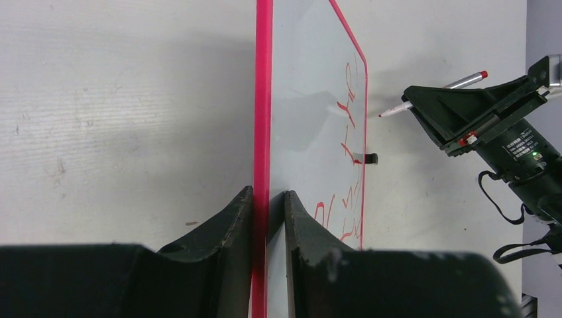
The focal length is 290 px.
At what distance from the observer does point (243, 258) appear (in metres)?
0.094

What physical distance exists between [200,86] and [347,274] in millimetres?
293

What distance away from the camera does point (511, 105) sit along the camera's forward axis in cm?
30.1

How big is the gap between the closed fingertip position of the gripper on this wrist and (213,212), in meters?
0.178

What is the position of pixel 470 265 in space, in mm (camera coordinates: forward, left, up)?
(33, -22, -12)

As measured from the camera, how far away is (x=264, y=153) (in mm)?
128

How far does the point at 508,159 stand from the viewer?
30.5 cm

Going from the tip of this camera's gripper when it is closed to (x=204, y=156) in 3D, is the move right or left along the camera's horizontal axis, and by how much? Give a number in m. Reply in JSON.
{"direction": "left", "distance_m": 0.074}

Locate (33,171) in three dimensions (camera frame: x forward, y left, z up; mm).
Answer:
(237, 206, -8)

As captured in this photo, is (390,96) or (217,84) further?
(390,96)

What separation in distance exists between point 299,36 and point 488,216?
60.5 cm

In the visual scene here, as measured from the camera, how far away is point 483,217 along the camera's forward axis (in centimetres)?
56.0

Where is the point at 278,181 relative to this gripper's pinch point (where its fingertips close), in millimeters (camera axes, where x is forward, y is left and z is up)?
(-10, -4, 8)

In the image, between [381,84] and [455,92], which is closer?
[455,92]

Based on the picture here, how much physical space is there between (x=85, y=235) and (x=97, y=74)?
0.477 feet

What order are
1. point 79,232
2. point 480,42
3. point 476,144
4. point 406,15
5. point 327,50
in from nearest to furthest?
1. point 327,50
2. point 79,232
3. point 476,144
4. point 406,15
5. point 480,42

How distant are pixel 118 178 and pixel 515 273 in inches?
31.79

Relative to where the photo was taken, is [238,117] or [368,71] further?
[368,71]

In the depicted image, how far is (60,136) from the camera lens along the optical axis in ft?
0.800

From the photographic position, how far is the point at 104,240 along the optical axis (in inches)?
10.40

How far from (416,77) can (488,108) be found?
15.3 centimetres

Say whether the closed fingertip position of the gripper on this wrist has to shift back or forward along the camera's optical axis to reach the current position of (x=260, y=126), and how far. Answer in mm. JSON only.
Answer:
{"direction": "back", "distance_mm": 21}

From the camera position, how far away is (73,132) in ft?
0.815

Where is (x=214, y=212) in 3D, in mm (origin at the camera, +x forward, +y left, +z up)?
(311, 70, -54)

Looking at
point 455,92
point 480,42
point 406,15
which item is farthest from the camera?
point 480,42

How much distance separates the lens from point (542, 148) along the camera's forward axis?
0.294 metres

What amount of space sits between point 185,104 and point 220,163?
2.77 inches
